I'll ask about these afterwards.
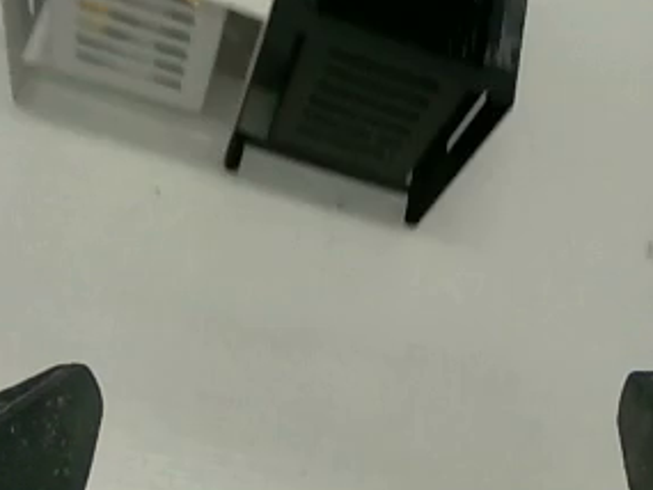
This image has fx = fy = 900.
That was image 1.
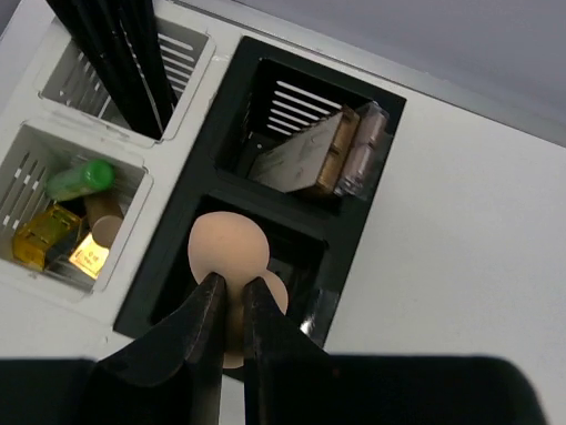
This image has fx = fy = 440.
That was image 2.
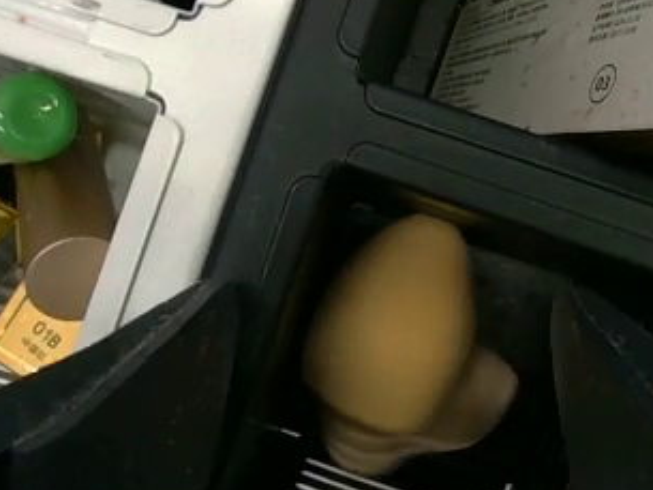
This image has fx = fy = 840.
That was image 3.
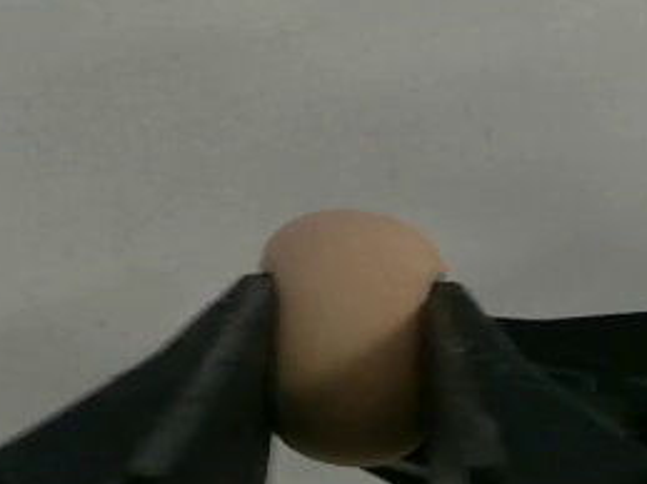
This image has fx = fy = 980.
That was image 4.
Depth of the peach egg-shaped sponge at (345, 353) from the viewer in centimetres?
About 13.2 cm.
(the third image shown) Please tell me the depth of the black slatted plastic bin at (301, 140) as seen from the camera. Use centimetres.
About 15.9 cm.
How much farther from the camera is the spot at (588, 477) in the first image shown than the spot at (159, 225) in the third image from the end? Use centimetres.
21.9 cm.
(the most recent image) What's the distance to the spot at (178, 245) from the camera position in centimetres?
About 33.9 cm.
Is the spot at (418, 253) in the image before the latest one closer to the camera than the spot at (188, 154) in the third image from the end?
Yep.
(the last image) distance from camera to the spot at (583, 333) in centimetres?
About 15.0 cm.
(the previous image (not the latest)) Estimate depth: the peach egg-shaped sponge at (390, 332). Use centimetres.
About 18.6 cm.
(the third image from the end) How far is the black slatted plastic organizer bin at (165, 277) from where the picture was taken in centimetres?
About 22.5 cm.
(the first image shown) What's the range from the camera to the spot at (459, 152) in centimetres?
About 41.7 cm.
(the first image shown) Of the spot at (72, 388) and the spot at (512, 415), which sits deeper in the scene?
The spot at (512, 415).
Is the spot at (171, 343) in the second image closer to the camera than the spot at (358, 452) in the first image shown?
Yep.
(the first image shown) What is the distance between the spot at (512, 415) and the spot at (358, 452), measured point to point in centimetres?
About 8.5 cm.
